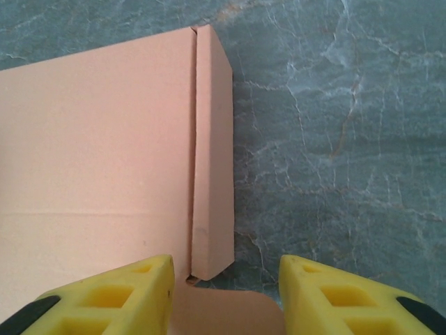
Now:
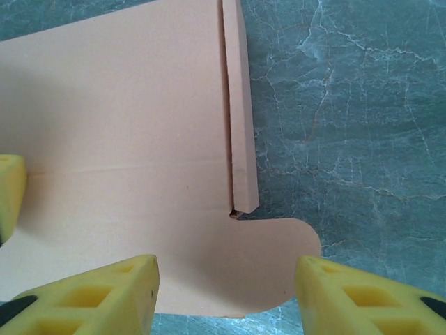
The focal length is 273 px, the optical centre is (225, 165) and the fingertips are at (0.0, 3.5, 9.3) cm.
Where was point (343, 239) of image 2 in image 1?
[381, 272]
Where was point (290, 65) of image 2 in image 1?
[313, 73]
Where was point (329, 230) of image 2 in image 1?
[363, 261]
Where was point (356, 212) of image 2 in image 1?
[396, 240]
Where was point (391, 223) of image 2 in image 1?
[442, 255]
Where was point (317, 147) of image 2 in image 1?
[346, 163]
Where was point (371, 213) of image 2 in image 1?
[415, 241]
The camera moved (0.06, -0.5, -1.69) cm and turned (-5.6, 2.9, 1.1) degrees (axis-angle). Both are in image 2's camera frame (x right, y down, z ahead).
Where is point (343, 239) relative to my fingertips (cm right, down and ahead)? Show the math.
Same point in image 1: (381, 272)
Lens distortion: small
Without the rotation = (381, 272) rotated by (5.6, -2.9, -1.1) degrees = (360, 237)
Shift in x = 360 − 343 = 17 px
Pixels from centre = 360 − 225 = 135 px
Depth = (focal length × move right − pixels from centre × move ahead) / shift = (273 × 0.06 − 135 × (-1.69)) / 17 = (16.38 − (-228.15)) / 17 = 244.53 / 17 = 14.4 cm
Right of the camera = (x − centre x) × depth / focal length = (343 − 225) × 14.4 / 273 = 6.2 cm
Down from the camera = (y − centre y) × depth / focal length = (239 − 165) × 14.4 / 273 = 3.9 cm
Offset = (right, down, depth) − fingertips = (6.2, 3.9, 14.4) − (0.0, 3.5, 9.3) = (6.2, 0.4, 5.1) cm
Is that point where the fingertips would close? no
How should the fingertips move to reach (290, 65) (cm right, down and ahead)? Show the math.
Same point in image 1: (313, 73)
Lens distortion: small
Without the rotation = (313, 73) rotated by (5.6, -2.9, -1.1) degrees = (299, 42)
Shift in y = 42 − 65 = -23 px
Pixels from centre = 42 − 165 = -123 px
Depth = (focal length × move down − pixels from centre × move ahead) / shift = (273 × (-0.5) − (-123) × (-1.69)) / (-23) = (-136.5 − 207.87) / (-23) = -344.37 / (-23) = 15.0 cm
Right of the camera = (x − centre x) × depth / focal length = (290 − 225) × 15.0 / 273 = 3.6 cm
Down from the camera = (y − centre y) × depth / focal length = (65 − 165) × 15.0 / 273 = -5.5 cm
Offset = (right, down, depth) − fingertips = (3.6, -5.5, 15.0) − (0.0, 3.5, 9.3) = (3.6, -9.0, 5.7) cm
Is that point where the fingertips would close? no
